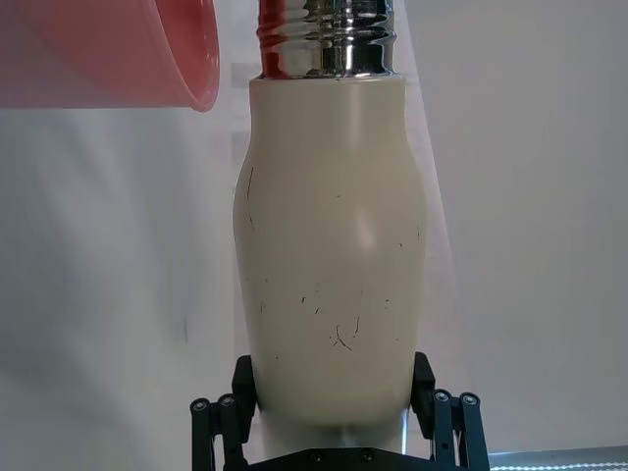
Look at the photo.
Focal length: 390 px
Which is further into the scene, point (531, 354) or the thermos at pixel (334, 265)?
A. point (531, 354)
B. the thermos at pixel (334, 265)
A. point (531, 354)
How far is point (41, 333) from me, looking through this camera?
A. 21.8 in
B. 3.3 in
C. 6.2 in
D. 11.6 in
C. 6.2 in
How far does point (474, 406) lie from the point of view of this shot?
A. 5.5 in
B. 2.6 in
A. 5.5 in
Now find how far point (531, 354) is from point (474, 406).
A. 11.5 in
B. 24.4 in
C. 52.1 in
B. 24.4 in
Straight-line distance, the thermos at pixel (334, 265) to point (33, 455)?
A. 5.6 in
B. 2.8 in
A. 5.6 in
Would point (510, 335) be farther from the viewpoint than point (33, 455)?
A. No
B. Yes
B. Yes
Point (38, 167) is how far from the camera?
A. 23.1 in
B. 12.2 in
C. 43.7 in
D. 6.5 in
D. 6.5 in
Please give distance of point (510, 335) from point (41, 333).
A. 26.9 in
B. 15.1 in
A. 26.9 in
